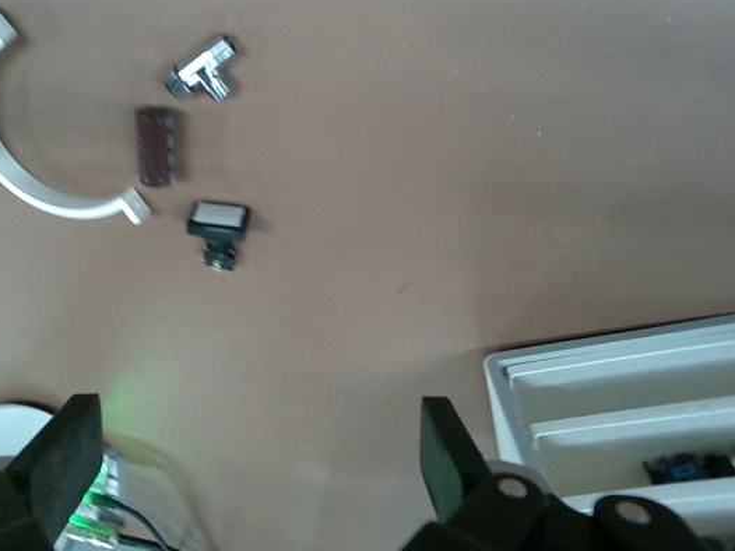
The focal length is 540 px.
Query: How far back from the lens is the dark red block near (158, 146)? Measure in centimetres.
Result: Maybe 43.1 cm.
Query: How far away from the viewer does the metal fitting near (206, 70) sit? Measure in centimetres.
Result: Somewhere near 40.1 cm.
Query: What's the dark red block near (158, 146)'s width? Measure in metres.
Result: Somewhere near 0.032 m.
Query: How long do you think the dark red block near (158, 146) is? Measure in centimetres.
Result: Roughly 6.5 cm at its longest.
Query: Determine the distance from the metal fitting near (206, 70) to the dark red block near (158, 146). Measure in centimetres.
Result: Somewhere around 7.4 cm.
